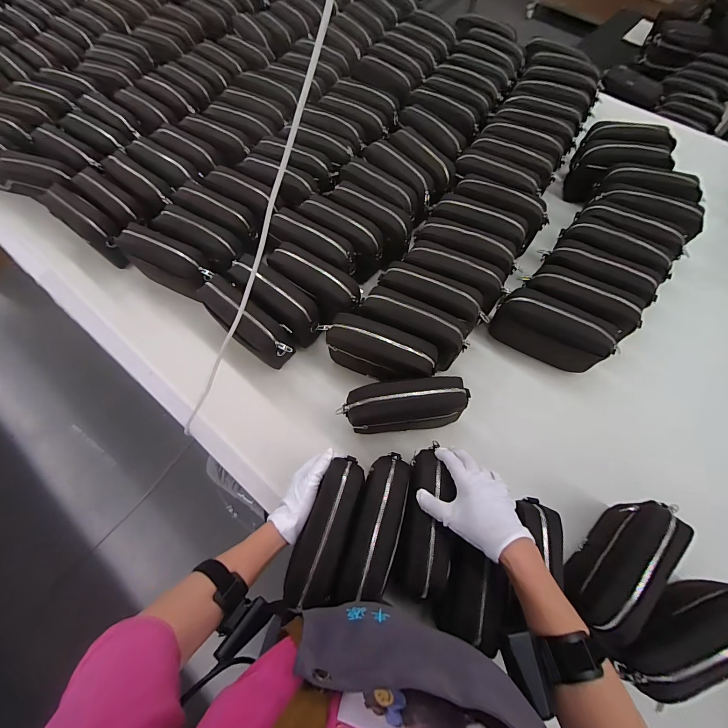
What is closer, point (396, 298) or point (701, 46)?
point (396, 298)

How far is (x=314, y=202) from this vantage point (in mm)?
705

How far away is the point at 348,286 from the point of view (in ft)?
2.043

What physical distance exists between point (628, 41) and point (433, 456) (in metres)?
1.918

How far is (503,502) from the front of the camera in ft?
1.449

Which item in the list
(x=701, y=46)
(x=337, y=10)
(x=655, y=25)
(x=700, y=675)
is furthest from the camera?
(x=655, y=25)

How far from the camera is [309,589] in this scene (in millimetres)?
427

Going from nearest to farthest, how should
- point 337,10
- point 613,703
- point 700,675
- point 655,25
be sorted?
point 613,703 < point 700,675 < point 337,10 < point 655,25

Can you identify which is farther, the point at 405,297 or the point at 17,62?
the point at 17,62

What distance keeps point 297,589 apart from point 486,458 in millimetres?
390

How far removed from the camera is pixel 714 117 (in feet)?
3.498

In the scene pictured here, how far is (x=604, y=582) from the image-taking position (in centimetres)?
43.6

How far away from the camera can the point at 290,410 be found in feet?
2.164

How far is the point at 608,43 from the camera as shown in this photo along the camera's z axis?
4.545 ft

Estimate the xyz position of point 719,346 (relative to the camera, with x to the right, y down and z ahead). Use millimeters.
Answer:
(970, -46, 934)

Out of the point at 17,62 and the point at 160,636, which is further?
the point at 17,62

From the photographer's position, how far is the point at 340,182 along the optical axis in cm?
74.4

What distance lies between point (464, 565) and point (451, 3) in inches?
95.88

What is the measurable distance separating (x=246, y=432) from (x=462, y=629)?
1.492 ft

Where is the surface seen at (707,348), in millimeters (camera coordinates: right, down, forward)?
(959, -44, 958)

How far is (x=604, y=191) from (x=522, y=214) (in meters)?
0.194

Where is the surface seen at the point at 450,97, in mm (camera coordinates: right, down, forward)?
(208, -639, 822)

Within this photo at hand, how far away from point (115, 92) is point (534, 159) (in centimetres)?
99.9
